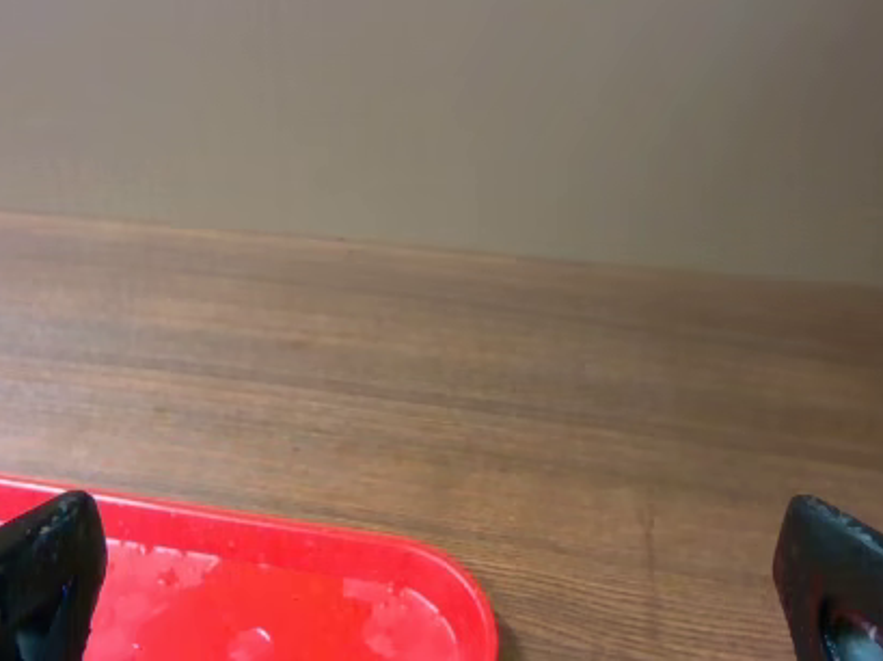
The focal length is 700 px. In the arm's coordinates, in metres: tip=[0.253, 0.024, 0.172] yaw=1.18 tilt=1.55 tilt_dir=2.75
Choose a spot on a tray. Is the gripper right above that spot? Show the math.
Tray: pixel (238, 586)
Where the gripper would land: below the picture
Offset right in the picture: about -0.078 m
Offset up in the picture: about 0.140 m
Picture right, in the arm's axes = (cos(yaw), sin(yaw)) = (cos(1.18), sin(1.18)) = (0.381, 0.925)
Picture up, in the arm's axes = (-sin(yaw), cos(yaw)) = (-0.925, 0.381)
Move = offset right * picture right + offset up * picture up = -0.078 * (0.381, 0.925) + 0.140 * (-0.925, 0.381) = (-0.159, -0.019) m
Goal = tip + move = (0.253, 0.024) + (-0.159, -0.019) = (0.094, 0.005) m
Distance to move = sqrt((-0.159)^2 + (-0.019)^2) = 0.160 m
Lined up (within 0.02 m)? 0.160 >= 0.02, so no
